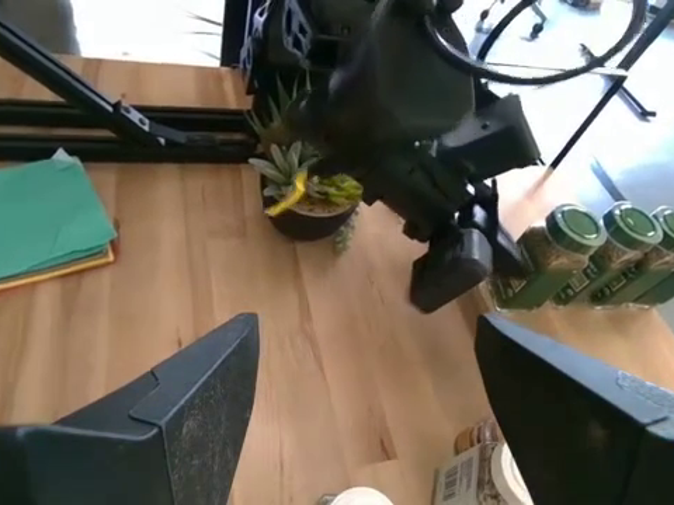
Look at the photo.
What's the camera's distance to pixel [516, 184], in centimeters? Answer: 55.1 centimetres
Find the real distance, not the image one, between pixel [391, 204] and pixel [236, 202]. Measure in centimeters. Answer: 21.6 centimetres
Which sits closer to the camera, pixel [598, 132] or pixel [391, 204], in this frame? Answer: pixel [391, 204]
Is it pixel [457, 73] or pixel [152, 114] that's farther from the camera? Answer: pixel [152, 114]
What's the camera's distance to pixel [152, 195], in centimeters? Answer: 46.1 centimetres
